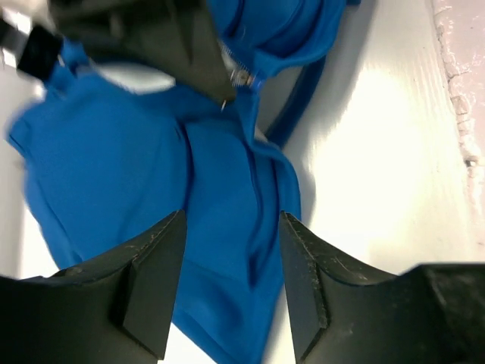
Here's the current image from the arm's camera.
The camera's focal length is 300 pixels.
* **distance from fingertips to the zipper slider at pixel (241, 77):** 4.5 inches.
